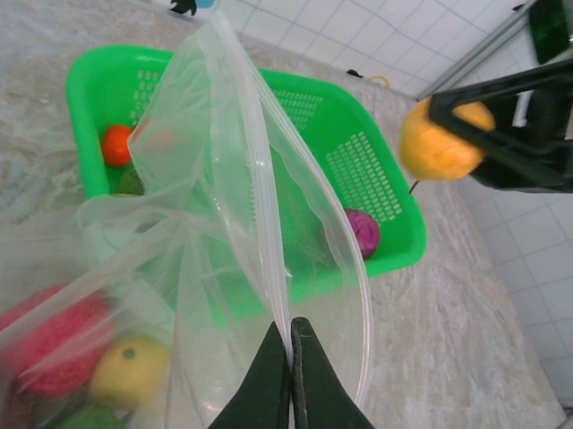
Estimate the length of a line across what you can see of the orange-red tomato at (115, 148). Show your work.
True size ≈ 4.0 cm
Edge pixels: (115, 165), (117, 124)
Size in pixels = √((117 − 115)² + (165 − 124)²) = 41 px
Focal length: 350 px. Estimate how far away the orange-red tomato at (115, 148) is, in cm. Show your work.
Distance from the camera = focal length × true size / size in pixels = 350 × 4.0 / 41 = 34.1 cm
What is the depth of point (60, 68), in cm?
38.4
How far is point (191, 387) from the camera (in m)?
0.255
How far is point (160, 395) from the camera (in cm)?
25.4
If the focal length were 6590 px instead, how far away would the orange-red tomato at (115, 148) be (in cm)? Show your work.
Distance from the camera = focal length × true size / size in pixels = 6590 × 4.0 / 41 = 642.9 cm
